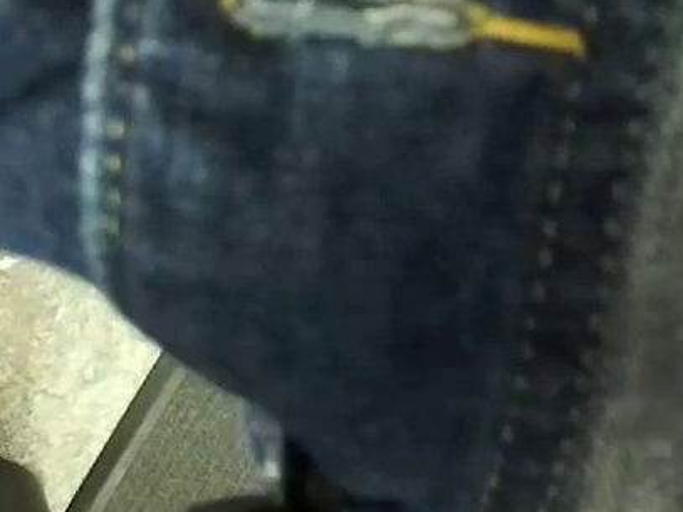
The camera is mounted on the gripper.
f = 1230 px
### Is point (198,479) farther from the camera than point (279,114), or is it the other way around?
Probably point (198,479).

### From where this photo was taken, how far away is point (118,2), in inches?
Approximately 4.7in.

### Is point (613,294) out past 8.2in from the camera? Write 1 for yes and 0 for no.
0

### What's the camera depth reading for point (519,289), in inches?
Maybe 5.0in.

